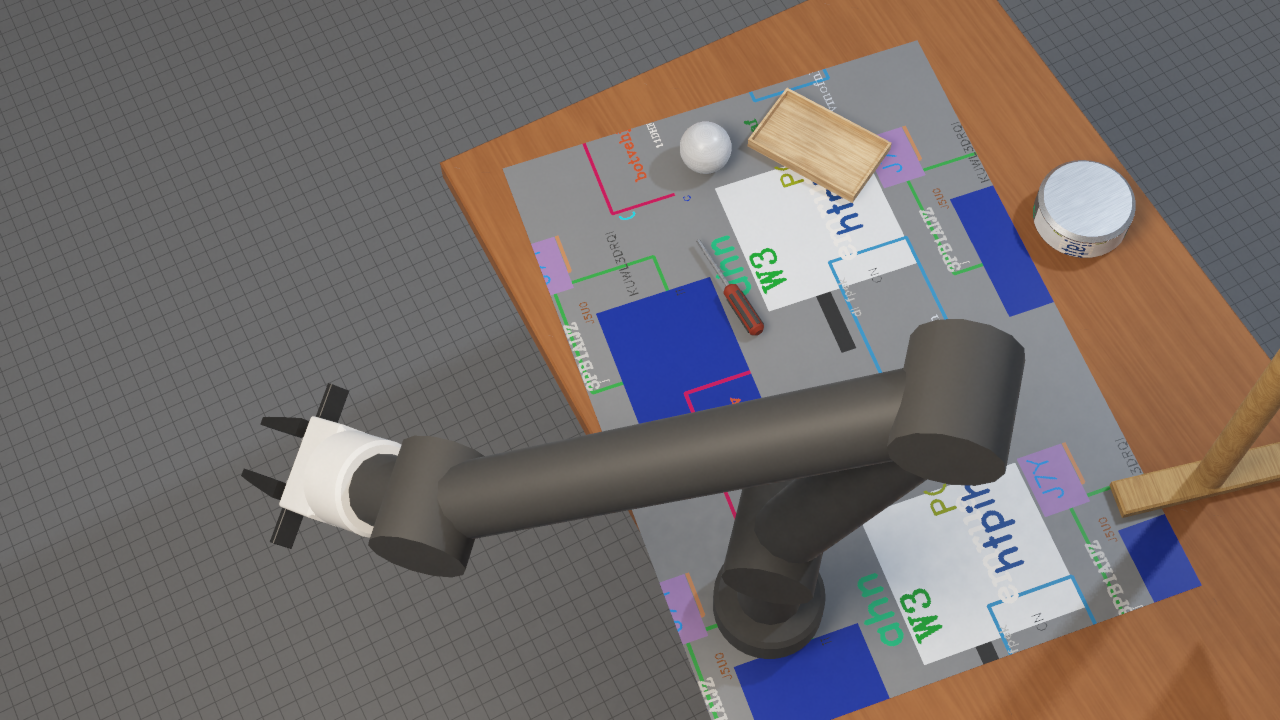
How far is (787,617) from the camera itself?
54.12 inches

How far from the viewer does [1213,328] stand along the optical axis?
1526mm

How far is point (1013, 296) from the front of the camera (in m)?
1.543

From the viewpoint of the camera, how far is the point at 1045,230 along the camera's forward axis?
1.551 metres

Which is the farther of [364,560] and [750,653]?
[364,560]

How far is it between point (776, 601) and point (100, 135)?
161.0 cm

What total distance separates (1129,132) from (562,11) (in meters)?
0.845

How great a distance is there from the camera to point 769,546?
1239 mm

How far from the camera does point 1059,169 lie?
1558 mm

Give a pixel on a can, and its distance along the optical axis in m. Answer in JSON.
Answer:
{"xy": [1084, 208], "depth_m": 1.541}

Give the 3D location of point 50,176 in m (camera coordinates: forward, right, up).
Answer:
(2.514, -0.842, 0.262)

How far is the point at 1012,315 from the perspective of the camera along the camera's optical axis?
5.034 ft

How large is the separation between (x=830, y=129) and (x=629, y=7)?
3.518 ft

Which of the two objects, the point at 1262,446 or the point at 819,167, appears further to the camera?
the point at 819,167

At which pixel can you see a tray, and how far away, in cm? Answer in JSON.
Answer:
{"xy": [819, 145], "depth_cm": 161.1}

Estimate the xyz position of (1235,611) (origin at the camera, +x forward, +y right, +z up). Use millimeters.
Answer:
(1415, 479, -202)

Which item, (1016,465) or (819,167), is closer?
(1016,465)

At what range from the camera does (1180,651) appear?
1.401m

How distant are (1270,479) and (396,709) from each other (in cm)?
113.6
